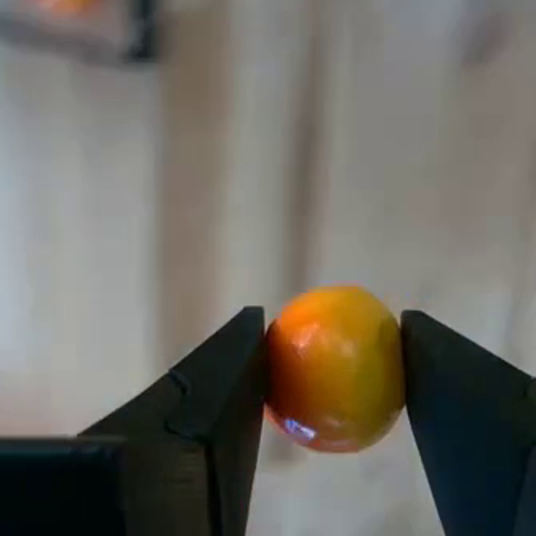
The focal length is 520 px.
- the orange fruit at (336, 394) est. width (mm): 25
- the orange fruit at (336, 394) depth value (mm): 91
